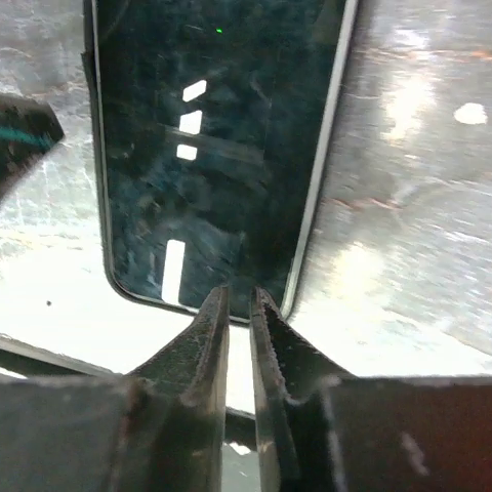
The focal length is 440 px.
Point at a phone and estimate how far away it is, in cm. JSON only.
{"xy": [215, 74], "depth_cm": 13.2}
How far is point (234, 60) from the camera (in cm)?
13.0
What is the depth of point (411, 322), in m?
0.168
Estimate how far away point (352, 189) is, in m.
0.149
